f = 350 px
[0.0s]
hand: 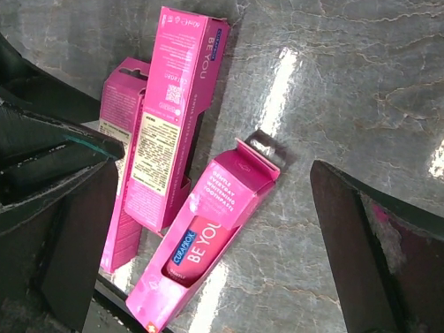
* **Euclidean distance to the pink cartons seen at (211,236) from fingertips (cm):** 11.4
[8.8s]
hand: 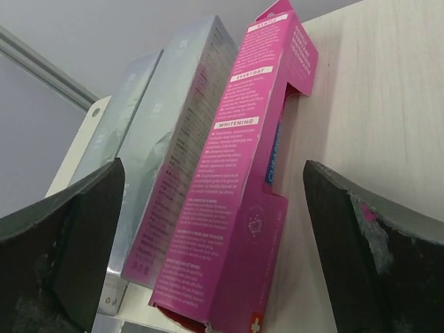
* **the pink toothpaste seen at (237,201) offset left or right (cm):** 1.0 right
